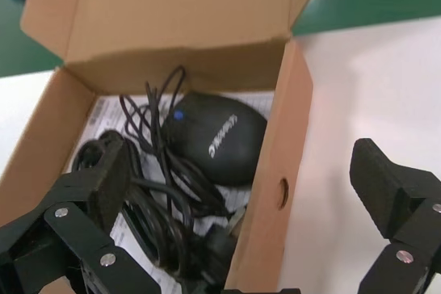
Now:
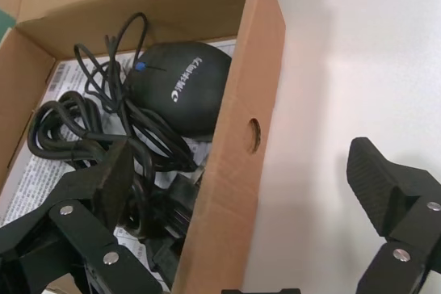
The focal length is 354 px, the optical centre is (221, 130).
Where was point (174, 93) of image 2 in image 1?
[211, 148]
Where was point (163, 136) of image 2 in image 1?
[196, 182]
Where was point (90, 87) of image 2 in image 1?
[130, 128]
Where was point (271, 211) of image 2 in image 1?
[296, 260]
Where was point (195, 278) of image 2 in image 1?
out of view
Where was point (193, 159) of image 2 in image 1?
[225, 205]
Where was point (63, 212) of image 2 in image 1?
on the gripper
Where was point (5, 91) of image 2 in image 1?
[51, 125]
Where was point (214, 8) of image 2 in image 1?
[248, 65]
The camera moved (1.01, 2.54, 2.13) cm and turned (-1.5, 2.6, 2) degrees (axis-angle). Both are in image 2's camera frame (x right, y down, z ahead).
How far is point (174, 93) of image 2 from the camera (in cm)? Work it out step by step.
Match in image 1: (211, 148)
Lens distortion: small
Corrected for the turn = (211, 148) rotated by (1.5, -2.6, -2) degrees = (195, 139)
Disparity in y = 139 - 93 = 46 px
Pixels from centre = 139 - 130 = 9 px
Depth = (focal length * move down - pixels from centre * move ahead) / disparity = (354 * 2.54 - 9 * 2.13) / 46 = (899.16 - 19.17) / 46 = 879.99 / 46 = 19.1 cm
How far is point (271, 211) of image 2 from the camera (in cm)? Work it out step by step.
Match in image 1: (296, 260)
Lens distortion: small
Corrected for the turn = (296, 260) rotated by (1.5, -2.6, -2) degrees = (283, 246)
Disparity in y = 246 - 211 = 35 px
Pixels from centre = 246 - 130 = 116 px
Depth = (focal length * move down - pixels from centre * move ahead) / disparity = (354 * 2.54 - 116 * 2.13) / 35 = (899.16 - 247.08) / 35 = 652.08 / 35 = 18.6 cm
